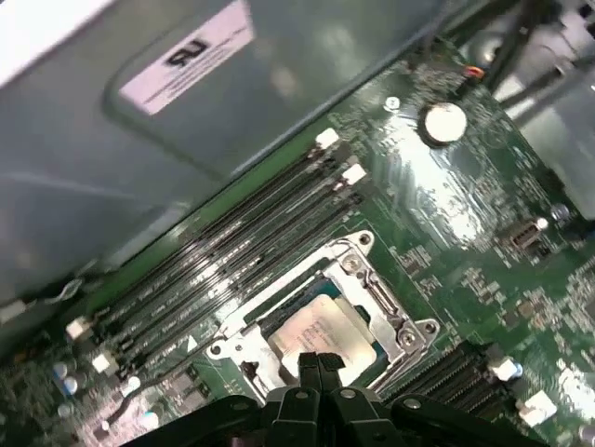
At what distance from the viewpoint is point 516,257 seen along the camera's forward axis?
0.18 meters

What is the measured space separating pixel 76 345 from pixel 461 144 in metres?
0.22

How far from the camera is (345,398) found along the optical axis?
111 millimetres

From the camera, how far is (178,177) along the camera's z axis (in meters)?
0.14

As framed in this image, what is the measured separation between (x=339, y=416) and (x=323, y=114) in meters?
0.14

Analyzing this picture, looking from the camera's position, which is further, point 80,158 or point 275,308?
point 275,308

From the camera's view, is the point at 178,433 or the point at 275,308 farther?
the point at 275,308

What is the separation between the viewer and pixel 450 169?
0.19 m

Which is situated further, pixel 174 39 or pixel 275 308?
pixel 275 308

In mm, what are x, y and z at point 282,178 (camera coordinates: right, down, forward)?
(-7, -25, 184)

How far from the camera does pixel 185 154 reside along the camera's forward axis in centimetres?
12.1

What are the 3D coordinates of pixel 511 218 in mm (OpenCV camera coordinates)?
(110, -5, 185)

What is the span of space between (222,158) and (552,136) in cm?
17.8

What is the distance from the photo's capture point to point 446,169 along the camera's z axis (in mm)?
186

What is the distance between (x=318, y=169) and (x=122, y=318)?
124mm

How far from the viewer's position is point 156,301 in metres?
0.19

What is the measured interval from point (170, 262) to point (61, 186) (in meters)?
0.10

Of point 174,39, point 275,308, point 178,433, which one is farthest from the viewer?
point 275,308

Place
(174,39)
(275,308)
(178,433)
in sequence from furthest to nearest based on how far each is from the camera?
(275,308)
(178,433)
(174,39)

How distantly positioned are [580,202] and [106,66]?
231 millimetres

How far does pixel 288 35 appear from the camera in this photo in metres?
0.10

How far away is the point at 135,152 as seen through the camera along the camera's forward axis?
9.8 centimetres

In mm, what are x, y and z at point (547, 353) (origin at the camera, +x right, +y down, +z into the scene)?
(128, 64, 185)
